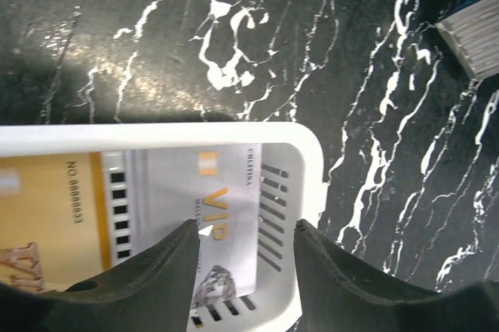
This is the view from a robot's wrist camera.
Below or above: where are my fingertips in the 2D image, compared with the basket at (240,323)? The fingertips appear above the basket at (240,323) in the 2D image.
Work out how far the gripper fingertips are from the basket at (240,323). That's about 53 mm.
